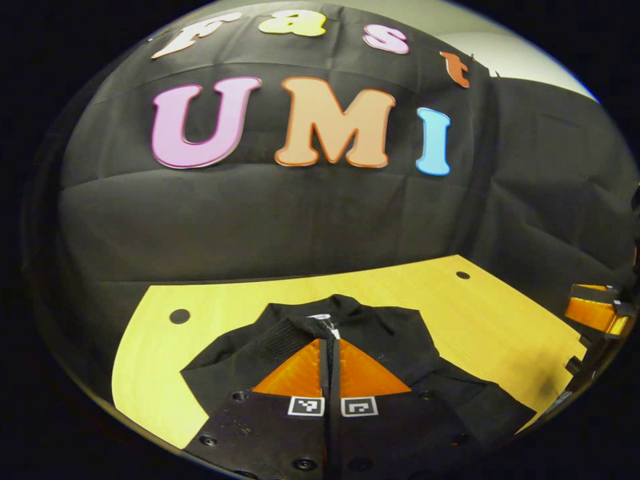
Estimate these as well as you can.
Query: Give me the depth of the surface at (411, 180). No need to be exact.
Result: About 0.60m
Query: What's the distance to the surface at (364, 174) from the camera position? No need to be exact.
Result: About 0.55m
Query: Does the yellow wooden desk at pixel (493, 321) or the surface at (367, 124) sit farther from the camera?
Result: The surface at (367, 124)
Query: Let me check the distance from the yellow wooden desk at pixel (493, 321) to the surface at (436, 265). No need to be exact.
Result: About 0.34m
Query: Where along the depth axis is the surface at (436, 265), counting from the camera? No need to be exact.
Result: About 0.68m
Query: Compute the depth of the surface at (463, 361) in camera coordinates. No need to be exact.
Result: About 0.26m
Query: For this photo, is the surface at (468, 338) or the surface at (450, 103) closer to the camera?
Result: The surface at (468, 338)
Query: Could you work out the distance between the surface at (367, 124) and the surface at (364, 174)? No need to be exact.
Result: About 0.17m
